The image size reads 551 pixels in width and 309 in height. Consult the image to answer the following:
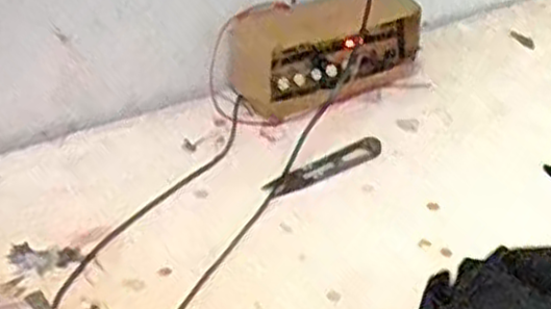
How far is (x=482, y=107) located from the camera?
76.6cm

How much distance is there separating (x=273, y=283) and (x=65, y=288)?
0.471 feet

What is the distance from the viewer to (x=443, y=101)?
77.6 cm

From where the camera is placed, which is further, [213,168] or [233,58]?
[233,58]

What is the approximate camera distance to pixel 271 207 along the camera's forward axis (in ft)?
2.154

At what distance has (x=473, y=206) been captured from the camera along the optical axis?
2.149 ft

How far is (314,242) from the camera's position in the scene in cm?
63.2

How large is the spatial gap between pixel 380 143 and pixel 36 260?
0.972 ft

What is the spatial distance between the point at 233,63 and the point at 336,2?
4.45 inches

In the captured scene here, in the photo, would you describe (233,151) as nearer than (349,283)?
No

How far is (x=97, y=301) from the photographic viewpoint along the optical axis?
58.5cm

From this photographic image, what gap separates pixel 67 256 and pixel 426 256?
264mm

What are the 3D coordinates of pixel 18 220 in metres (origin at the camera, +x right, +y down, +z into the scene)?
(-0.192, 0.049, 0.645)

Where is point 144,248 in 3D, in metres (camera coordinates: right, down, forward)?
(-0.095, 0.069, 0.619)

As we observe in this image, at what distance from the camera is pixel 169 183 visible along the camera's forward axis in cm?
67.8

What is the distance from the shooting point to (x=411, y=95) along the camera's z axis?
79.0cm

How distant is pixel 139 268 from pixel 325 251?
0.449 ft

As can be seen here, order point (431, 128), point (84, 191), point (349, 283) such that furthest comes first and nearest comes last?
1. point (431, 128)
2. point (84, 191)
3. point (349, 283)

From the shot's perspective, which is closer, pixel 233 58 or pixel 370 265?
pixel 370 265

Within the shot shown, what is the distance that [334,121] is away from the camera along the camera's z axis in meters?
0.727

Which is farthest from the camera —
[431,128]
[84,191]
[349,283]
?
[431,128]

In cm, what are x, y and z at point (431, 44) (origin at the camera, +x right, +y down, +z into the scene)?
(16.5, -11.7, 86.2)

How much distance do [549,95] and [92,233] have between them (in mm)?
445
